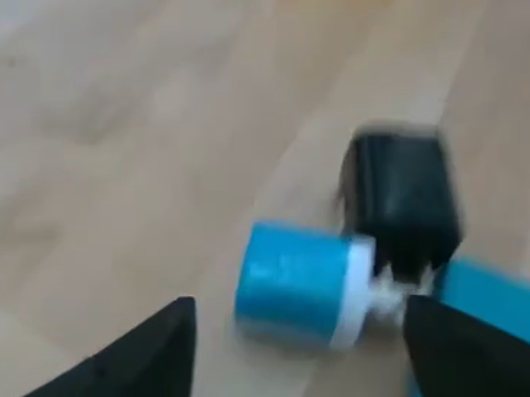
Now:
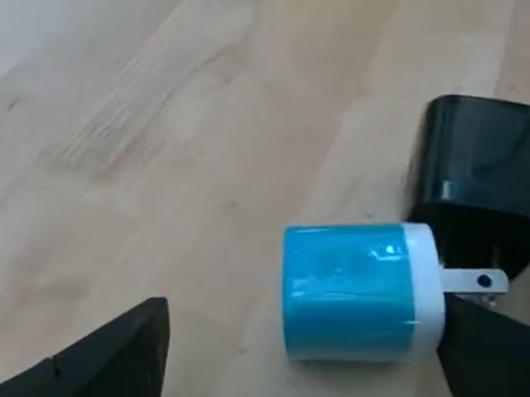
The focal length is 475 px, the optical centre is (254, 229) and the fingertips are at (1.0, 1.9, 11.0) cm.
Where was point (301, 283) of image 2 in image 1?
[259, 272]
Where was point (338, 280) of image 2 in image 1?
[289, 276]
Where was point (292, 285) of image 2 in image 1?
[250, 272]
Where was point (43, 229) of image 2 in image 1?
[28, 179]
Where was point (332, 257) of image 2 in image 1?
[288, 256]
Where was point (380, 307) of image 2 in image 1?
[316, 301]
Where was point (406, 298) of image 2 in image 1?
[337, 297]
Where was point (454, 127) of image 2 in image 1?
[387, 163]
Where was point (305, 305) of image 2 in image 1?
[260, 291]
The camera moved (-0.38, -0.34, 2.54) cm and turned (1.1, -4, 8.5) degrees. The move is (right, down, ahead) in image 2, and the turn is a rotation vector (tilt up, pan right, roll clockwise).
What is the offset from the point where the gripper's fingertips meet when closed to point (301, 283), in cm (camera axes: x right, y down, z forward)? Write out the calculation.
Same point in image 1: (259, 272)
Lens distortion: small
Corrected for the turn = (259, 272) rotated by (-1.1, 4, -8.5) degrees = (299, 278)
Disparity in y = 278 - 283 = -5 px, too small to triangulate
Estimated depth ~ 10.7 cm
Right of the camera = (x - centre x) * depth / focal length = (301 - 254) * 10.7 / 475 = 1.1 cm
Down from the camera = (y - centre y) * depth / focal length = (283 - 229) * 10.7 / 475 = 1.2 cm
Offset = (right, down, depth) - fingertips = (1.1, 1.2, 10.7) - (1.0, 1.9, 11.0) = (0.1, -0.7, -0.3) cm
Would closing now pinch that exact spot? yes
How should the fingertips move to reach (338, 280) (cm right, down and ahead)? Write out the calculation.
Same point in image 1: (289, 276)
Lens distortion: small
Corrected for the turn = (289, 276) rotated by (-1.1, 4, -8.5) degrees = (330, 277)
Disparity in x = 330 - 338 = -8 px, too small to triangulate
Estimated depth ~ 10.5 cm
Right of the camera = (x - centre x) * depth / focal length = (338 - 254) * 10.5 / 475 = 1.9 cm
Down from the camera = (y - centre y) * depth / focal length = (280 - 229) * 10.5 / 475 = 1.1 cm
Offset = (right, down, depth) - fingertips = (1.9, 1.1, 10.5) - (1.0, 1.9, 11.0) = (0.9, -0.8, -0.5) cm
Would closing now pinch that exact spot? yes
